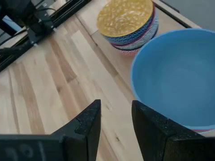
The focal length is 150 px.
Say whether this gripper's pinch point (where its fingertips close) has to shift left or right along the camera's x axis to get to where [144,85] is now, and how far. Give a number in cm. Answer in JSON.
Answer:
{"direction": "right", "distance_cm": 5.5}

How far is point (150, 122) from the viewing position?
75mm

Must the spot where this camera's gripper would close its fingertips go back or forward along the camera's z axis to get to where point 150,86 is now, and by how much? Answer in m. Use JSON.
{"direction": "forward", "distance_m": 0.148}

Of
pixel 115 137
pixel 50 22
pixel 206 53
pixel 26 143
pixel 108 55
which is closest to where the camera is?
pixel 26 143

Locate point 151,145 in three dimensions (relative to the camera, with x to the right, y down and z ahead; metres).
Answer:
(0.023, 0.034, 0.076)

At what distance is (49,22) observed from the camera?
61.2 cm

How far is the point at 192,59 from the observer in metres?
0.246

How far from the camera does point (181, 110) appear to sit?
23.2cm

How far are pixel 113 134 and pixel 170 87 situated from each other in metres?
0.190

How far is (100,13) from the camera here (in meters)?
0.312

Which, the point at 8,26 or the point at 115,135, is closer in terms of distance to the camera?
the point at 115,135

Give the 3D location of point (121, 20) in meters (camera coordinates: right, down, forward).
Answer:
(0.029, -0.122, 0.298)

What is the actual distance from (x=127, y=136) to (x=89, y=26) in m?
0.420

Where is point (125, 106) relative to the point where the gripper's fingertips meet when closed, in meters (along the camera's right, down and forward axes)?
(0.038, 0.049, 0.275)

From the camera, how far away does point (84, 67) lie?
0.485 meters

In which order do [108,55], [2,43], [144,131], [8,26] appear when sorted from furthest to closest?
[8,26] → [2,43] → [108,55] → [144,131]

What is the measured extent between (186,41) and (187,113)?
4.53 inches

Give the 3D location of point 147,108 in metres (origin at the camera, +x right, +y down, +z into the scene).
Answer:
(0.024, 0.017, 0.089)

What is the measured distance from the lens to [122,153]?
34.1 cm

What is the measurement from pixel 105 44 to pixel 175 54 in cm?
22.5

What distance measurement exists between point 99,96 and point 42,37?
0.395 m

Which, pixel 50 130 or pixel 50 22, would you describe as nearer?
pixel 50 130

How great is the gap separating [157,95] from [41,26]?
0.568 metres

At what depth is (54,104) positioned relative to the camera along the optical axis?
46.7 centimetres

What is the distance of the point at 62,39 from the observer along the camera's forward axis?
0.584 m

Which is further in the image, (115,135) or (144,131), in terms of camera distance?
(115,135)

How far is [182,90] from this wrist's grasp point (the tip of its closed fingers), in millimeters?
185
